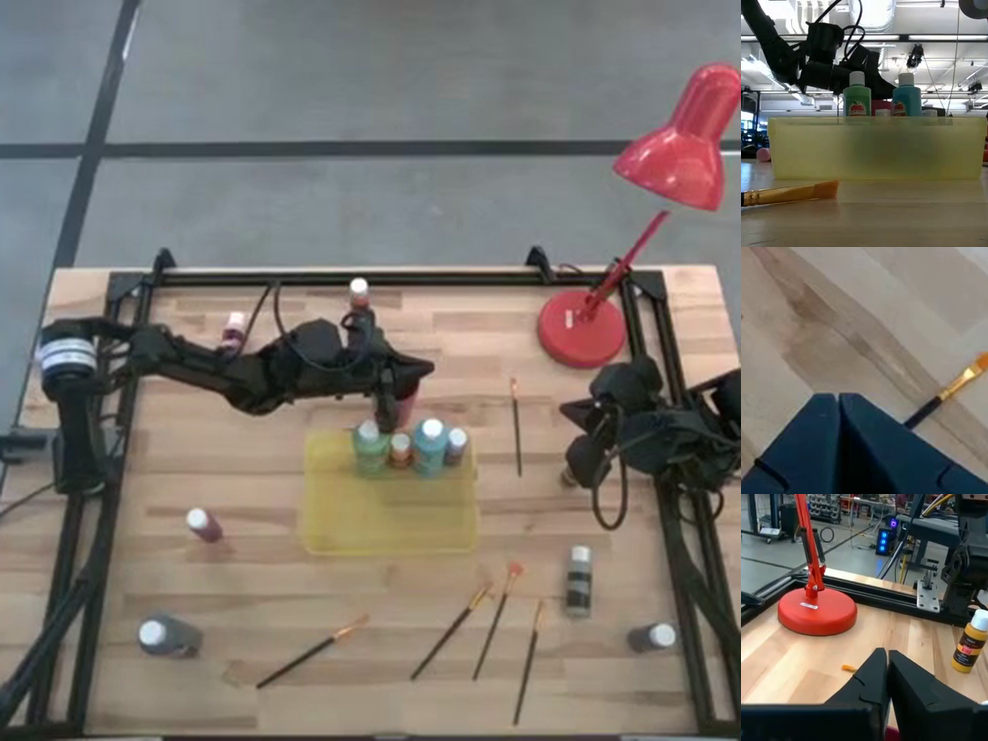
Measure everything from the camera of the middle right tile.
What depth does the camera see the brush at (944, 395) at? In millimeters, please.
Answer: 316
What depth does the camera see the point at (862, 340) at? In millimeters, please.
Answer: 331
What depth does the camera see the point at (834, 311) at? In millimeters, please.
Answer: 338
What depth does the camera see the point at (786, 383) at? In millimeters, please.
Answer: 317
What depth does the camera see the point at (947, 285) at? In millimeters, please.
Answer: 348
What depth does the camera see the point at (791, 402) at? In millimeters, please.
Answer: 313
